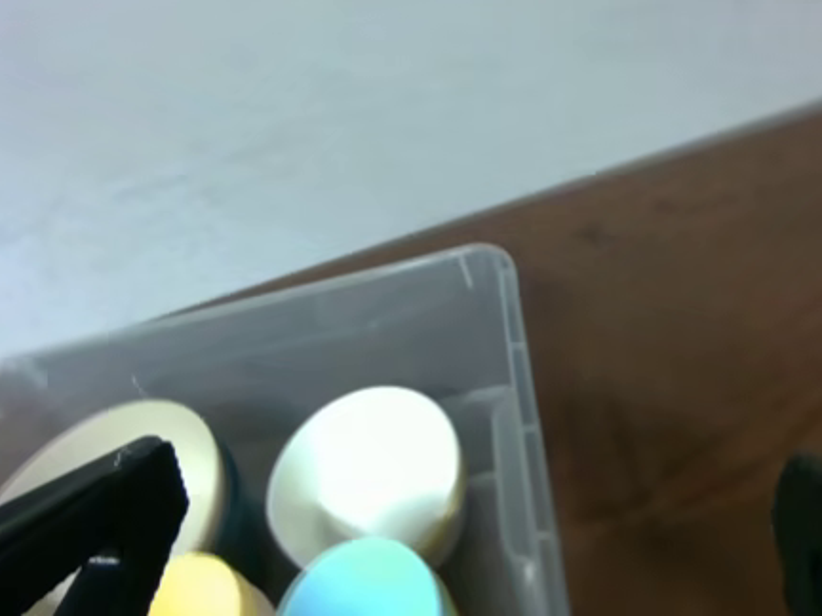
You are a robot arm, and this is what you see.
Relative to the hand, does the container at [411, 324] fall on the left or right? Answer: Left
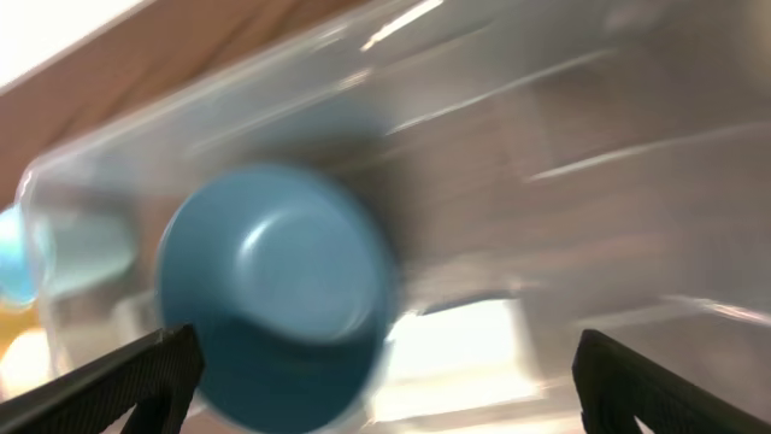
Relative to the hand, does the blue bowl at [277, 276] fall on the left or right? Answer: Left
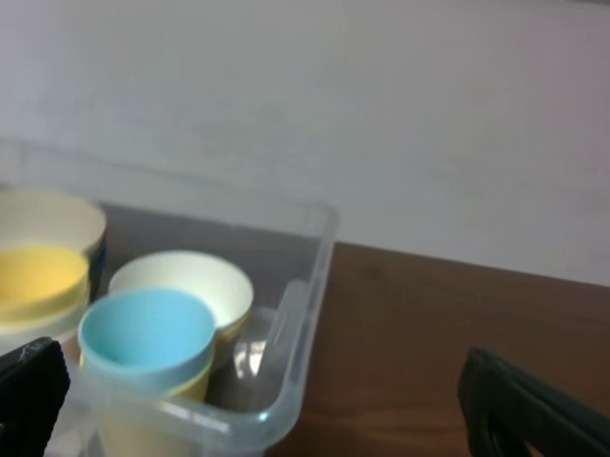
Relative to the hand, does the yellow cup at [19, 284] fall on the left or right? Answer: Left
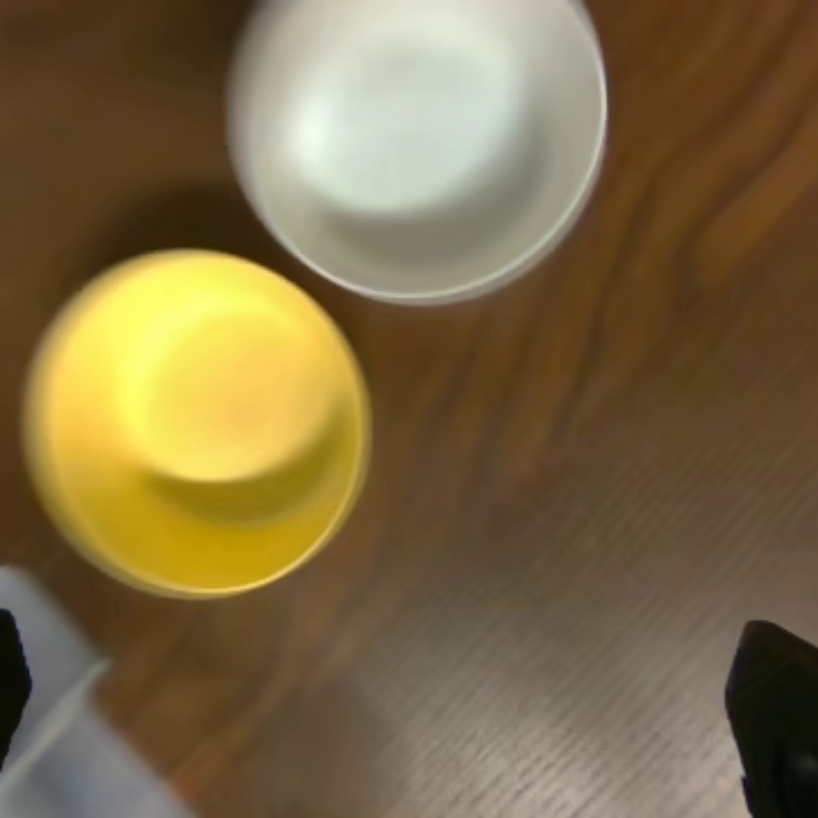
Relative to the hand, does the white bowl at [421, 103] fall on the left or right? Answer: Right
